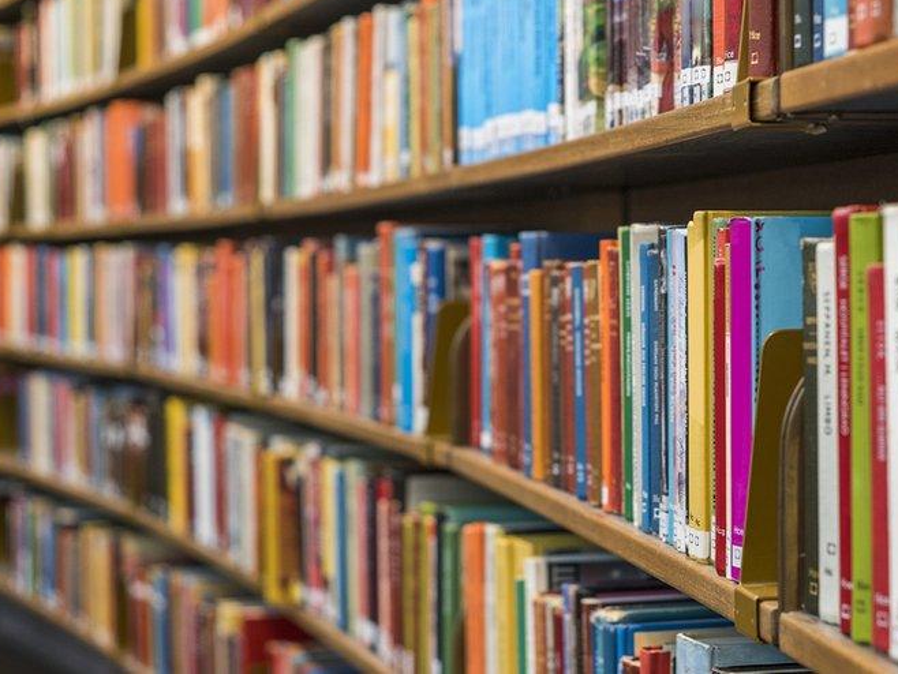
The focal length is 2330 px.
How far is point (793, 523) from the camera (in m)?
1.393
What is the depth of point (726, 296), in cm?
148.0
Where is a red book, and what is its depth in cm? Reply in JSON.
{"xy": [845, 394], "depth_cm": 132.1}
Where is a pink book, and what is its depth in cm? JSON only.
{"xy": [740, 382], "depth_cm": 147.2}
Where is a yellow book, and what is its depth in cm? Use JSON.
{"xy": [702, 375], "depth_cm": 152.9}
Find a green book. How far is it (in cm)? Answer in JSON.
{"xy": [861, 425], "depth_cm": 130.5}
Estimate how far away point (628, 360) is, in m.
1.673
